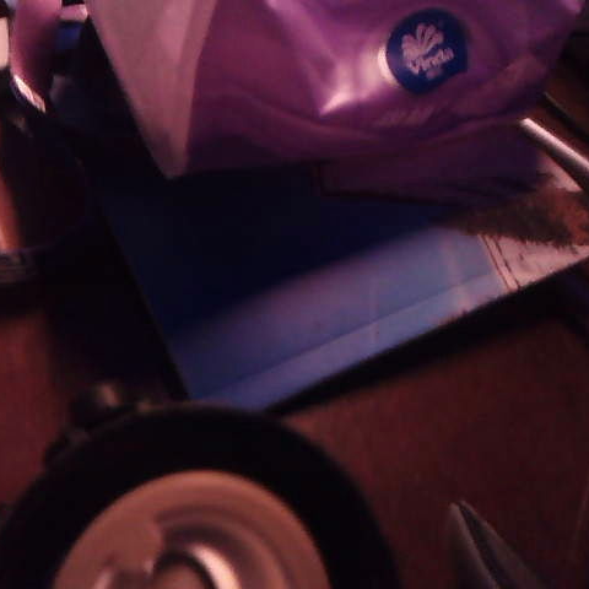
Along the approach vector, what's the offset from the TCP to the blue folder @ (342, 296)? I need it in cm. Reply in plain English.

Projected onto the approach axis, the distance from the fingertips to the blue folder @ (342, 296) comes to 6.9 centimeters.

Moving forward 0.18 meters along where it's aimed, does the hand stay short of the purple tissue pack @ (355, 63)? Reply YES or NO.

NO

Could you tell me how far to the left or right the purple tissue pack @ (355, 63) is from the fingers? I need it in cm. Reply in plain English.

Seen from the wrist camera, the purple tissue pack @ (355, 63) is offset from the fingertips by 2.4 centimeters right.

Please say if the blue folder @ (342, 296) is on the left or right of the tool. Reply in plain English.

From the hand's current position, the blue folder @ (342, 296) is to the right.

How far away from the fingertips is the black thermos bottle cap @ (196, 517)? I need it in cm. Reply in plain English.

The distance separating the black thermos bottle cap @ (196, 517) from the fingertips is 1.4 centimeters.

